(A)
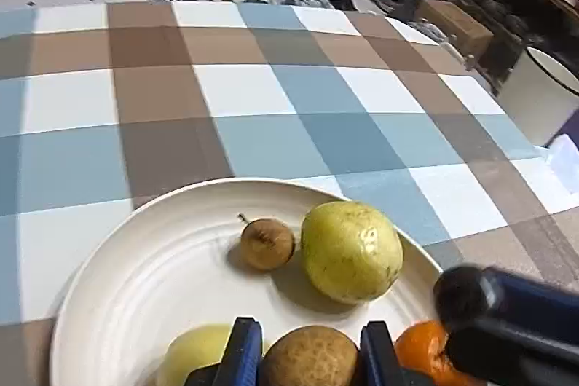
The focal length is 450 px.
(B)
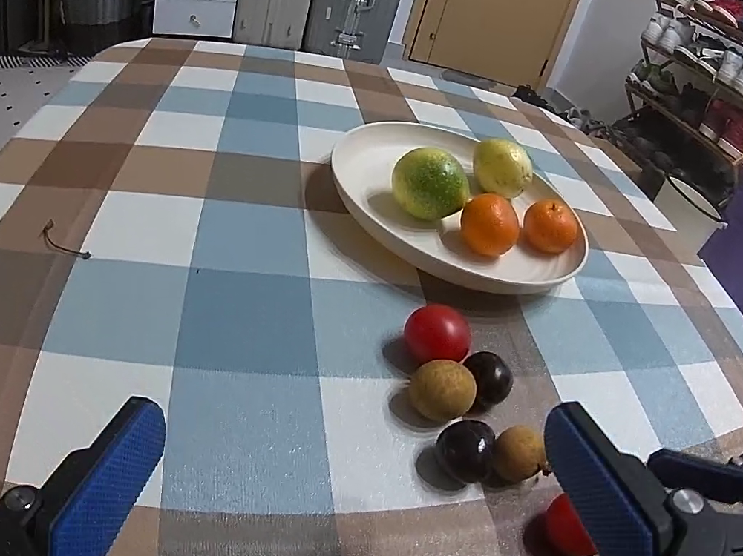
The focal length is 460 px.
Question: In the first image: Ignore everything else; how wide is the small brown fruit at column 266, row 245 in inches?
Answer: 1.1 inches

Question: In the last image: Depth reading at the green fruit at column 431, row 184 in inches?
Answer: The camera is 11.1 inches from the green fruit at column 431, row 184.

